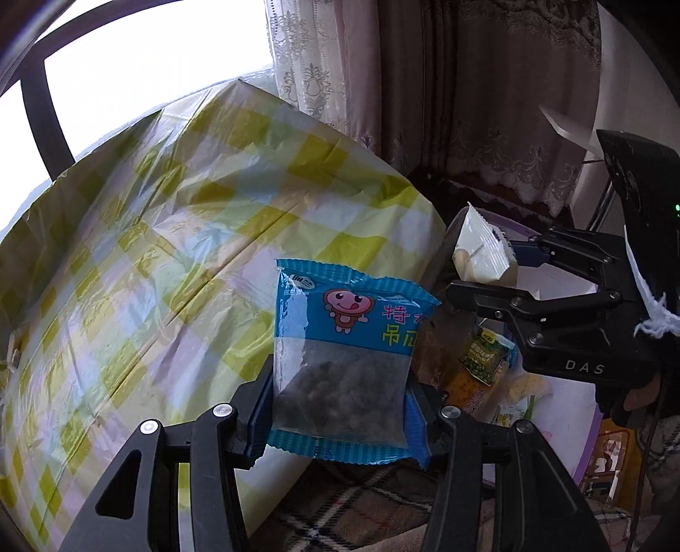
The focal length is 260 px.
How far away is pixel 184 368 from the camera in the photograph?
18.0 cm

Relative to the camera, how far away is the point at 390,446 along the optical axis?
89 mm

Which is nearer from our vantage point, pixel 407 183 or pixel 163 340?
pixel 163 340

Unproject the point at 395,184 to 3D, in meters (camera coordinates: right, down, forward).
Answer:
(0.071, -0.129, 0.288)

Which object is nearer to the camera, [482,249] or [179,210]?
[482,249]

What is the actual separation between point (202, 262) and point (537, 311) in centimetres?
28.6

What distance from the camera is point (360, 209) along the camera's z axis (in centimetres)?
28.4

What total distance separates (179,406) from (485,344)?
311 mm

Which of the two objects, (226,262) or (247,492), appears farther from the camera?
(226,262)

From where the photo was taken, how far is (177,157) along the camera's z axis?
0.32 metres

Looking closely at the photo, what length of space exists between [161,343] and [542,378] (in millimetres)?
436

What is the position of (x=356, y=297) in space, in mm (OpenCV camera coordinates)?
(8, 2, 101)

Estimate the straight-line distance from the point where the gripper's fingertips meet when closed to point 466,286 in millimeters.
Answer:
83

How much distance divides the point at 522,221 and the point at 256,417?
1804 millimetres

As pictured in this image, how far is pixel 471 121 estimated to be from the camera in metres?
1.04

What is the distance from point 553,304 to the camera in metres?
0.09

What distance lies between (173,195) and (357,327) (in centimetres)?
37.7

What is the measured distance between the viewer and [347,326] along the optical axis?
3.83 inches

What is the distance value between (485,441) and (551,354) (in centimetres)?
5.2

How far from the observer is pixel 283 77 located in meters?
0.61

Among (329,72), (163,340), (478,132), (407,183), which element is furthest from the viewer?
(478,132)

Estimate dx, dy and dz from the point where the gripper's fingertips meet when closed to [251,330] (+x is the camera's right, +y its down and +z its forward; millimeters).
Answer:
(-66, -5, 66)

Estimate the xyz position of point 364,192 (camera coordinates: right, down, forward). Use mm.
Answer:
(35, -121, 297)

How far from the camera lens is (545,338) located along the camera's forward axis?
0.277 ft

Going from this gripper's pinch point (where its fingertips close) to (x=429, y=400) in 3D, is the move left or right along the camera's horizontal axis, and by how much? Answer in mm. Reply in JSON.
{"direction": "right", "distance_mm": 34}

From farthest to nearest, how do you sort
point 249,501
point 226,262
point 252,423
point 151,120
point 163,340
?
point 151,120 > point 226,262 > point 163,340 > point 249,501 > point 252,423

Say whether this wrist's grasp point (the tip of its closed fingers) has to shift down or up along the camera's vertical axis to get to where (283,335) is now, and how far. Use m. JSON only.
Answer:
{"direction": "up", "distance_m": 0.018}
